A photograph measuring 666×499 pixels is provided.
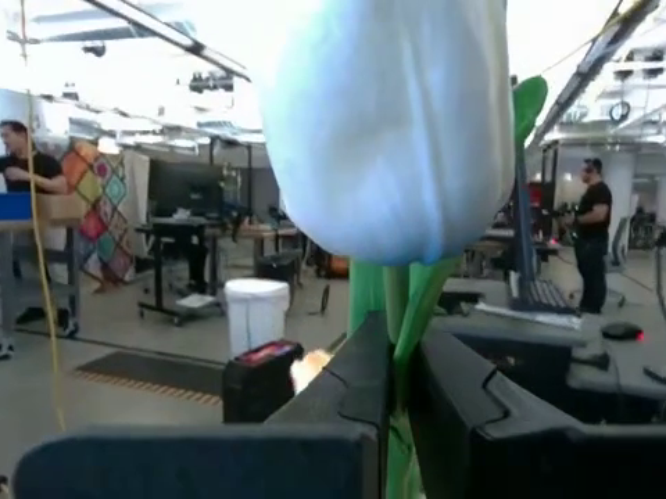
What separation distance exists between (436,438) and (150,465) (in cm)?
5.1

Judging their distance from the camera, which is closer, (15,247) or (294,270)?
(15,247)

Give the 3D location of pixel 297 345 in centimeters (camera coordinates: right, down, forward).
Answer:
(-20.0, 55.3, 258.5)

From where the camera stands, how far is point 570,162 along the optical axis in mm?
4870

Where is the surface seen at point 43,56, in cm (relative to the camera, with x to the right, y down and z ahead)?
(-302.0, -202.5, 482.7)

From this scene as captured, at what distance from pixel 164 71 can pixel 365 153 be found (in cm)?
584.9

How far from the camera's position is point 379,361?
78mm

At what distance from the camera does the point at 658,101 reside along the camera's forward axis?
4.618 metres

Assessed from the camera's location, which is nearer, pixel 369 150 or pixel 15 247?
pixel 369 150

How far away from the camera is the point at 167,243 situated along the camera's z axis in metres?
4.885

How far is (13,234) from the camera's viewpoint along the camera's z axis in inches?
147.05

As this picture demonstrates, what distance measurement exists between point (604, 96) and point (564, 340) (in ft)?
16.196

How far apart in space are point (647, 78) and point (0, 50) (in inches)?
261.60

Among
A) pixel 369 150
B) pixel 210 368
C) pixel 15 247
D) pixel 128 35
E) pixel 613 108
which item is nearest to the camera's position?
pixel 369 150

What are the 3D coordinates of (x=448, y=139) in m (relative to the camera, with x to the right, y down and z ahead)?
(0.019, -0.018, 0.072)

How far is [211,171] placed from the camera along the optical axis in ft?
15.004

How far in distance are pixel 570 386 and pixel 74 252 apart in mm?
4232

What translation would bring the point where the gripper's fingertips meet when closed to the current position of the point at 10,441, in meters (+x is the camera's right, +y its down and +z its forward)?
(-1.661, 0.962, 2.239)

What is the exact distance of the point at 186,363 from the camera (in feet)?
11.053

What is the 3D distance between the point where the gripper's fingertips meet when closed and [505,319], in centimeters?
96.4

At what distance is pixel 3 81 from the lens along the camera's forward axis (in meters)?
4.689

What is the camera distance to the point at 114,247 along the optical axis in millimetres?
5345

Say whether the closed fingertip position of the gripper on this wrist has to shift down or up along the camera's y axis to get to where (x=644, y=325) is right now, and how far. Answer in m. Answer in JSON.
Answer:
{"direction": "down", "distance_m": 0.196}

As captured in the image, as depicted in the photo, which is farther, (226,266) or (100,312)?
(226,266)

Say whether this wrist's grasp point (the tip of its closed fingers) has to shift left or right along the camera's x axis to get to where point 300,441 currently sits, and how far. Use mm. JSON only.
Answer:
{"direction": "left", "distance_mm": 18}

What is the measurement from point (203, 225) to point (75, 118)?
7.642 ft

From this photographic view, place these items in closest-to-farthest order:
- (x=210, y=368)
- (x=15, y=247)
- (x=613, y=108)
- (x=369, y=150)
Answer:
(x=369, y=150) < (x=210, y=368) < (x=15, y=247) < (x=613, y=108)
